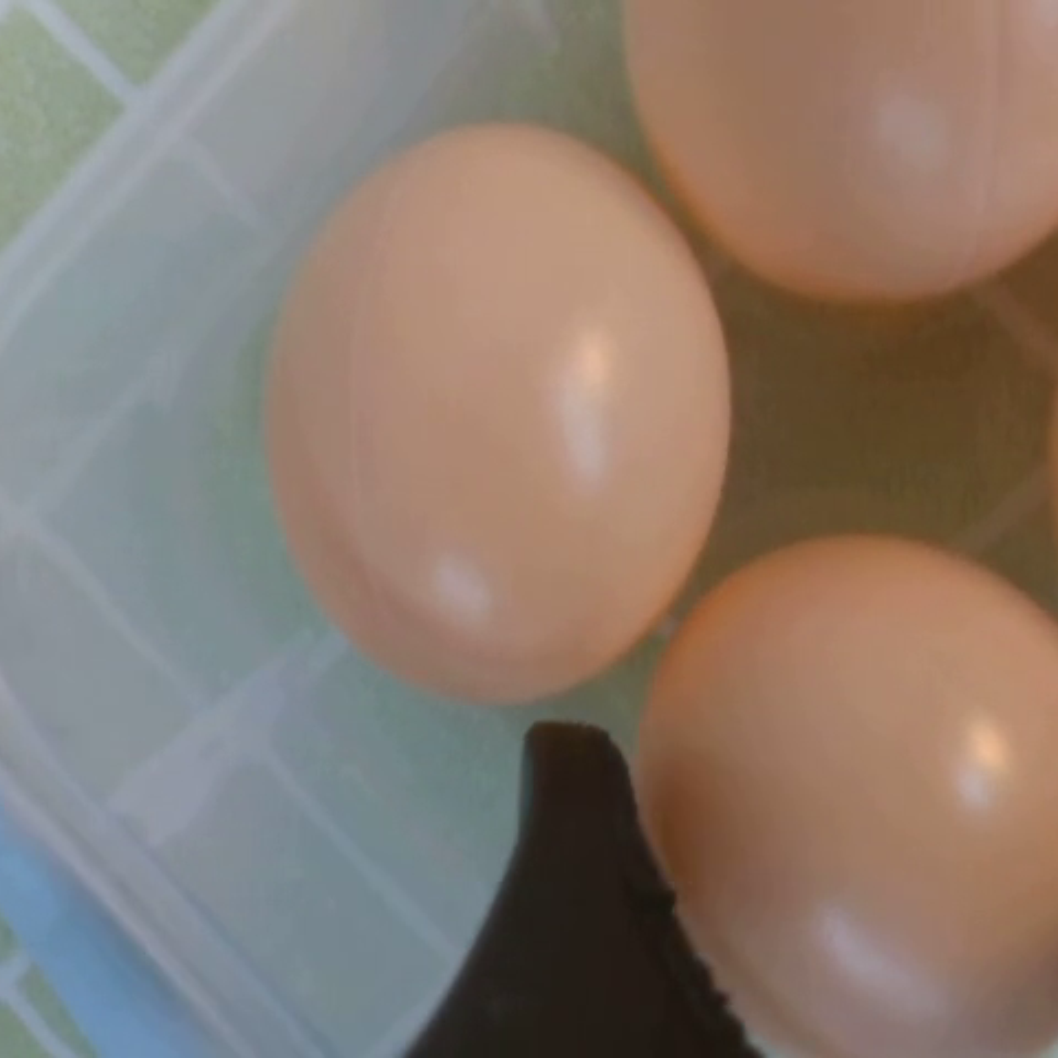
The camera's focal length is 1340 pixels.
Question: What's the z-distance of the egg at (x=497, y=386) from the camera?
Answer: Around 0.116 meters

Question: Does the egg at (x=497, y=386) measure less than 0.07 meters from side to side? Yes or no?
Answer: Yes

